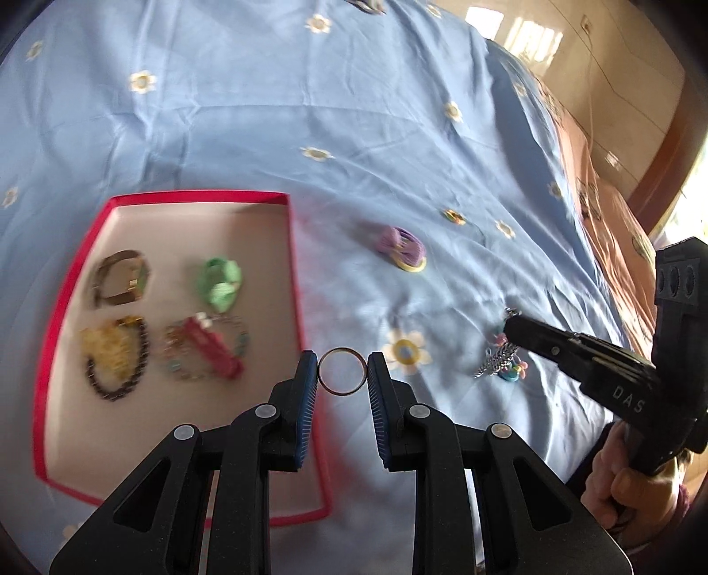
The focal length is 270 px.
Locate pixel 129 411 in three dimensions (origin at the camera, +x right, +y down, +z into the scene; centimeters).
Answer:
(-14.8, 8.5, 13.5)

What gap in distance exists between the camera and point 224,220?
26.0cm

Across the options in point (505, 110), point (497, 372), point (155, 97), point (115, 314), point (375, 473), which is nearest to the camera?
point (375, 473)

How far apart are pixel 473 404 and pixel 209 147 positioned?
448mm

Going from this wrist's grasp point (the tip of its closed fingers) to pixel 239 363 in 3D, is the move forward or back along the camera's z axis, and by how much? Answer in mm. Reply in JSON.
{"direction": "forward", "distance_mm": 38}

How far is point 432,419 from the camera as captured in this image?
75 millimetres

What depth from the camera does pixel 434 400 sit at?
0.638 feet

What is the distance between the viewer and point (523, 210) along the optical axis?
0.495 m

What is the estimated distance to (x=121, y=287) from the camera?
18.4cm

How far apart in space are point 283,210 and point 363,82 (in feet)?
1.089

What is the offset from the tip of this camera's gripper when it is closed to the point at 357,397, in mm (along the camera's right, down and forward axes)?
(12, 41, 55)

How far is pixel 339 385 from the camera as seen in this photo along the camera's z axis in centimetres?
18.9

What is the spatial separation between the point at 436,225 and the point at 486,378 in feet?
0.632

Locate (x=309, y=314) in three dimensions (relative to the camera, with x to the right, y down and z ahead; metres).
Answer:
(-0.026, 0.019, 0.222)

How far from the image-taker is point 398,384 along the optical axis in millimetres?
96

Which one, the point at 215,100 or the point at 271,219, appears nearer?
the point at 271,219

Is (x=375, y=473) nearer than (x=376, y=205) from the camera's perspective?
Yes

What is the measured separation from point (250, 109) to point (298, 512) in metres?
0.499

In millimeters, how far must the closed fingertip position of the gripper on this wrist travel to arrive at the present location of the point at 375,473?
90

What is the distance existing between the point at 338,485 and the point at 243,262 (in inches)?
7.74

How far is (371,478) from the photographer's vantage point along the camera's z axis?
0.481ft

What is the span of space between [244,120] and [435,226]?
0.331 meters

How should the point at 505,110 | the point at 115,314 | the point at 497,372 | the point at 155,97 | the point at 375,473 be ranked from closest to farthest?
the point at 375,473, the point at 115,314, the point at 497,372, the point at 155,97, the point at 505,110

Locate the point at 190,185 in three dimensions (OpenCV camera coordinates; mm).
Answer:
(-180, -125, 271)

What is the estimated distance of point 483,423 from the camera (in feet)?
0.612

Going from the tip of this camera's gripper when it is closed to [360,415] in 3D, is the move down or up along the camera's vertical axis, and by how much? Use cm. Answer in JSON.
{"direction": "down", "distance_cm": 5.1}

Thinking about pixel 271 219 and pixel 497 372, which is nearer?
pixel 497 372
